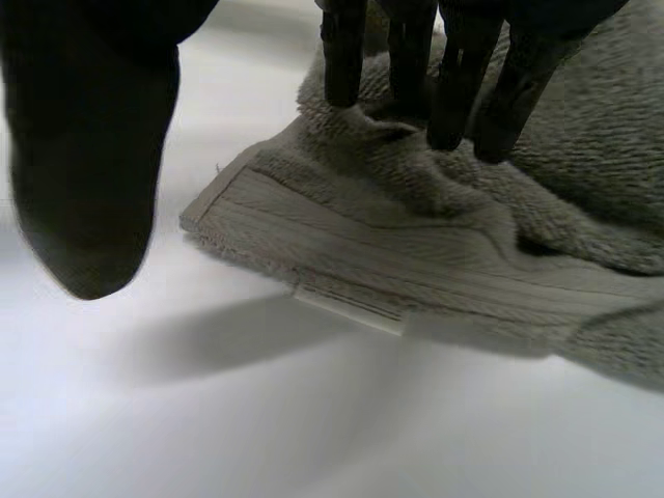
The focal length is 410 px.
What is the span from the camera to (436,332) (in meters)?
0.171

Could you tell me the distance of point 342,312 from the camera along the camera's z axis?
0.172 m

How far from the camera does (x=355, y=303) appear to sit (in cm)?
17.3

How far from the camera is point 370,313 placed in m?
0.172

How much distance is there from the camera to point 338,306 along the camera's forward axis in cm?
17.3

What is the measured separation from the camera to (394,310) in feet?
0.564
